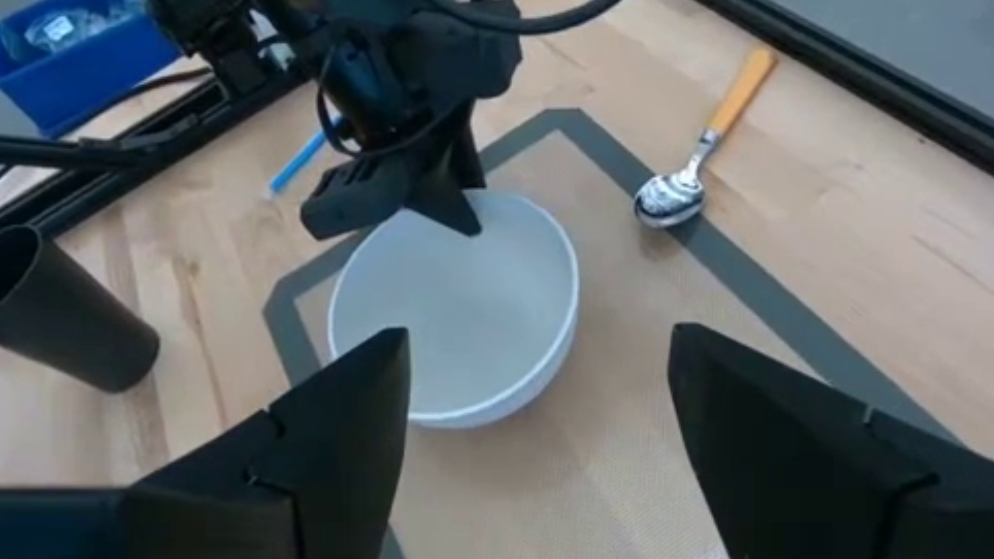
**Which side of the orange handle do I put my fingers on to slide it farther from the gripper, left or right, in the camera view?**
left

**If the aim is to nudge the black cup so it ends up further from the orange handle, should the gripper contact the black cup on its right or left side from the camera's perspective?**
right

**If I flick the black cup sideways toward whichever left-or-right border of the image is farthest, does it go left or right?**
right

